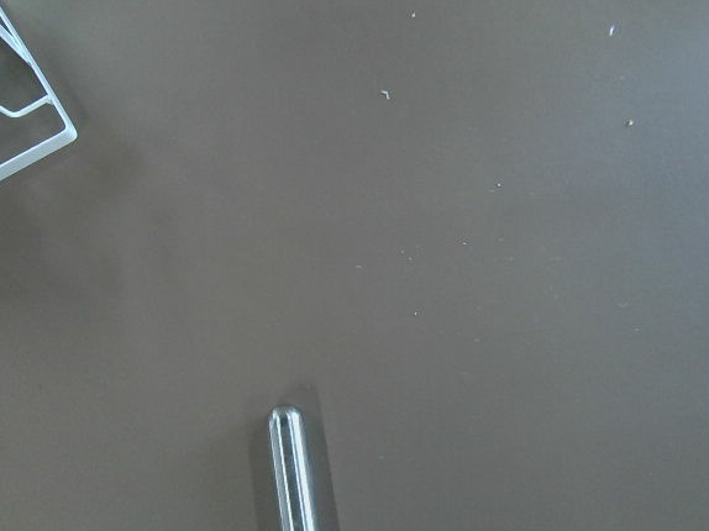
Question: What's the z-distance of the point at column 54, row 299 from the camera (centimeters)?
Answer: 36.8 centimeters.

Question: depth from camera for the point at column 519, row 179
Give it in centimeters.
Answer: The camera is 39.8 centimeters from the point at column 519, row 179.

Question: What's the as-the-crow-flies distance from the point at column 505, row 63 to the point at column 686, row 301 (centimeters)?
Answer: I get 21.0 centimeters.

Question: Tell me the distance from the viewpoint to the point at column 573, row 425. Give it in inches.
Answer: 14.8 inches or so.

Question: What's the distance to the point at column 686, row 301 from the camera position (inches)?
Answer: Its depth is about 15.5 inches.

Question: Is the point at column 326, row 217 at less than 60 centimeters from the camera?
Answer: Yes.

